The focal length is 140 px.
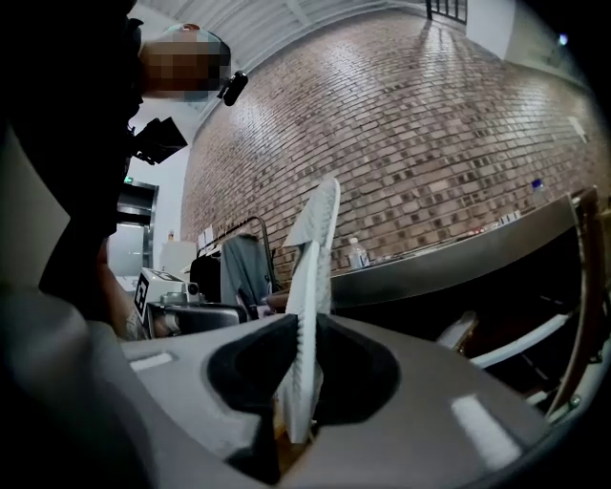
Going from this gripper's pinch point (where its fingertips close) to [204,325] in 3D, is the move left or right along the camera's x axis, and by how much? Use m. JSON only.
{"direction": "left", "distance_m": 0.111}

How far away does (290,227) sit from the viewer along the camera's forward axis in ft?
3.234

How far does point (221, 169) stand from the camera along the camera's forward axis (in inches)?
61.83

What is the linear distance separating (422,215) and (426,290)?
22.26 inches

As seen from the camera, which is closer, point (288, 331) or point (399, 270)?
point (288, 331)

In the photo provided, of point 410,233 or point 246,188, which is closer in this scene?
point 410,233

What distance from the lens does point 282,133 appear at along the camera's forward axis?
109.8cm

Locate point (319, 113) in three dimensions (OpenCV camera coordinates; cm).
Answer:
(9.1, -106.7, 93.2)

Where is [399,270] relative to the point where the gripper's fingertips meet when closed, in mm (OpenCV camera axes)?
(195, 1, 160)

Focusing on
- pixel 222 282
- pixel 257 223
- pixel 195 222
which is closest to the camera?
pixel 222 282

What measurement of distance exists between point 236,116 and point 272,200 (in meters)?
1.819

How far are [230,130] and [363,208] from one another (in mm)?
2197

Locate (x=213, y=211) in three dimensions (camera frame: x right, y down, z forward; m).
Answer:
(-1.156, -0.404, 1.557)

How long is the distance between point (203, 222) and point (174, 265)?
0.693m

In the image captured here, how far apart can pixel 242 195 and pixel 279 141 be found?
596mm

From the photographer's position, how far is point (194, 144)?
2486mm

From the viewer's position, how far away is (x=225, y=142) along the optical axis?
161.6 cm

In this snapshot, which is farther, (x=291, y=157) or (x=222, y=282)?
(x=291, y=157)

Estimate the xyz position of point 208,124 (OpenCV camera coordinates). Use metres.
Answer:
(-2.148, -2.593, 2.208)

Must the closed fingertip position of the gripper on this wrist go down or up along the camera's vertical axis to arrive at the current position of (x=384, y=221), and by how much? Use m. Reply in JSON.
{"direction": "up", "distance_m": 0.177}

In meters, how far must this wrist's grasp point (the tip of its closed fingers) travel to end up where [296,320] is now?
0.007

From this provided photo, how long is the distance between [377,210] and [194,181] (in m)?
2.870

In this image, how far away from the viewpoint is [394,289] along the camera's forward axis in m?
0.268

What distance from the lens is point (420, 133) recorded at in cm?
59.7

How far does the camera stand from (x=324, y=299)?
0.364ft

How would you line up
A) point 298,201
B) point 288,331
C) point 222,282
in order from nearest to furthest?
point 288,331 → point 222,282 → point 298,201

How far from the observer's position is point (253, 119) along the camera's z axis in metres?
1.357
